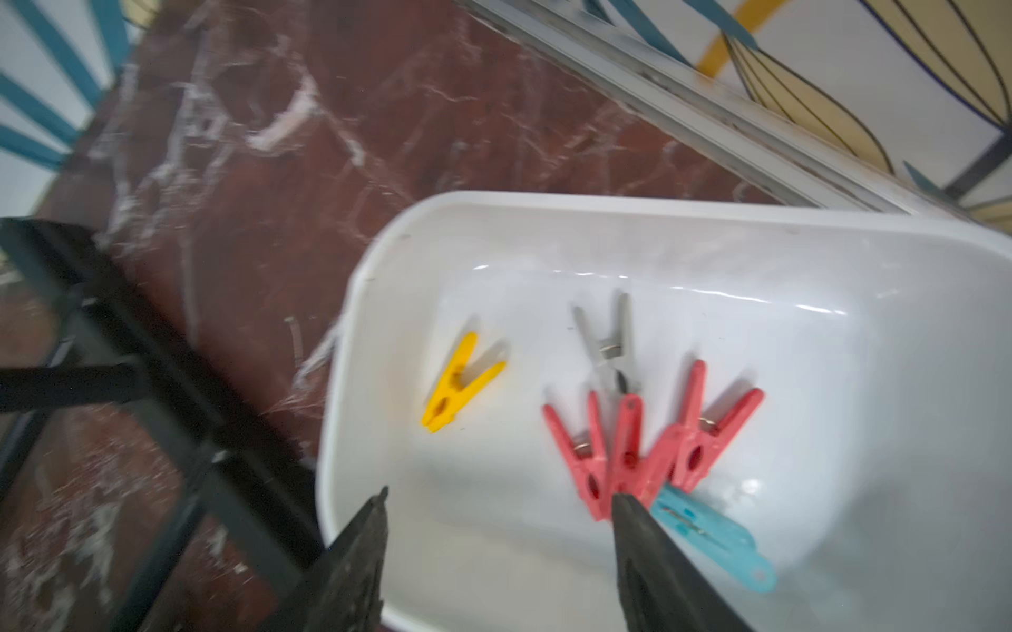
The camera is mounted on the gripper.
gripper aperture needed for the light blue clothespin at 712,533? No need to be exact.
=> The width of the light blue clothespin at 712,533 is 0.02 metres.
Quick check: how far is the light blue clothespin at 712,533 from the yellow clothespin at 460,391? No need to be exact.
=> A string stretched from the light blue clothespin at 712,533 to the yellow clothespin at 460,391 would measure 0.13 metres.
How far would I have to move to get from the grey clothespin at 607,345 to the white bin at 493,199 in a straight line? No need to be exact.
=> The real-world distance between the grey clothespin at 607,345 and the white bin at 493,199 is approximately 0.09 metres.
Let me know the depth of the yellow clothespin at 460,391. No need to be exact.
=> The yellow clothespin at 460,391 appears at a camera distance of 0.20 metres.
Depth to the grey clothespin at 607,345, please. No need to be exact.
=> The camera is separated from the grey clothespin at 607,345 by 0.18 metres.
